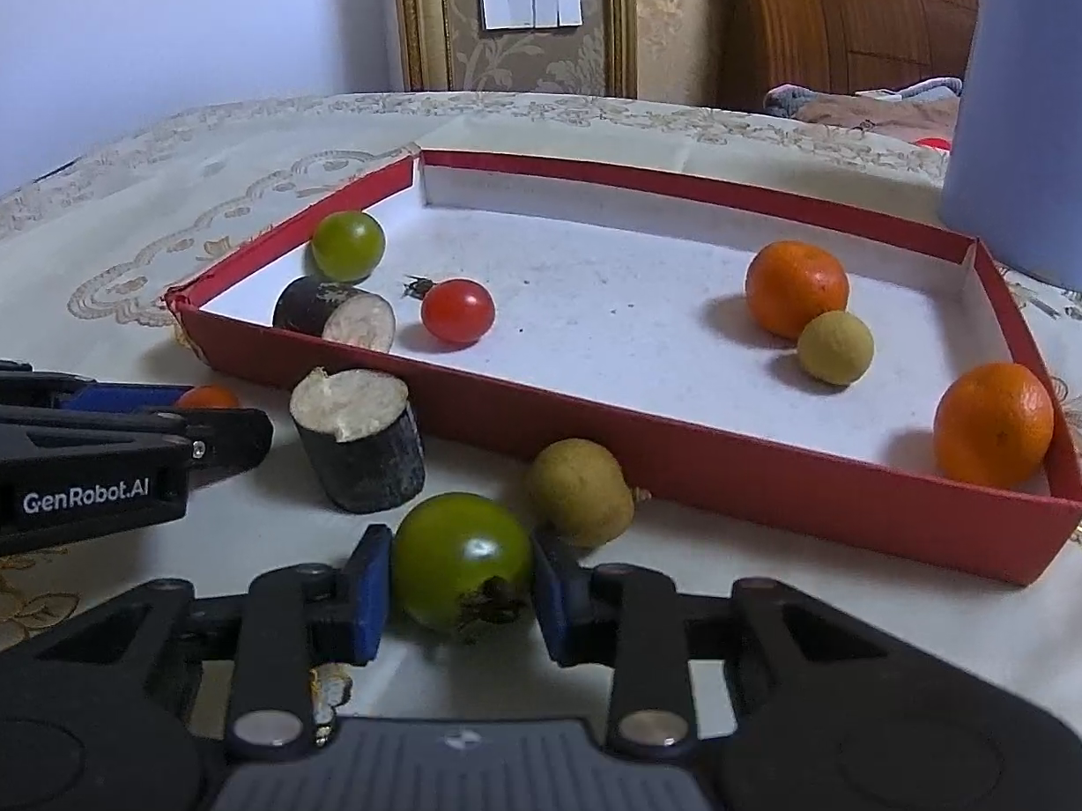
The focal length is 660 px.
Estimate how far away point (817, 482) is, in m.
0.150
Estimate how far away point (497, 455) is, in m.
0.203
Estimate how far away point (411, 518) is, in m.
0.137
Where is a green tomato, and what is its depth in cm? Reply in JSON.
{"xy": [462, 555], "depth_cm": 12.8}
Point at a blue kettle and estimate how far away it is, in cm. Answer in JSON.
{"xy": [1005, 197], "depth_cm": 29.2}
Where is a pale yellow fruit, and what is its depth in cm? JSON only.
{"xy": [833, 344], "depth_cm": 20.6}
